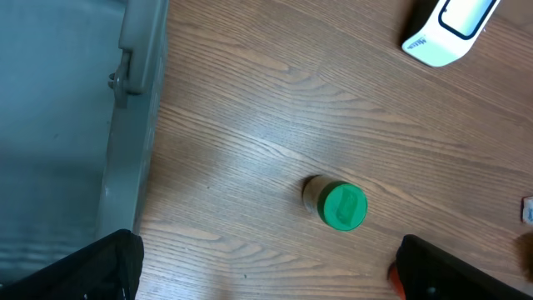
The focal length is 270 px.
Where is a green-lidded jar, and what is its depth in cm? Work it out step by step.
Position in the image: (336, 201)
Edge pixels: (304, 187), (365, 217)
Apparent span = √((365 - 304)² + (217 - 187)²) = 68 px
Actual span ≈ 9.8 cm
Distance from the camera = focal length × actual span / apparent span = 270 × 9.8 / 68 = 38.9 cm
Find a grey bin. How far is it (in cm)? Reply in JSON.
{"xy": [78, 124], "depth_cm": 35.9}
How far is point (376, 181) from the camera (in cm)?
46.8
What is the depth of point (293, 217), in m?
0.439
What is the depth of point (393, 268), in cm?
48.5
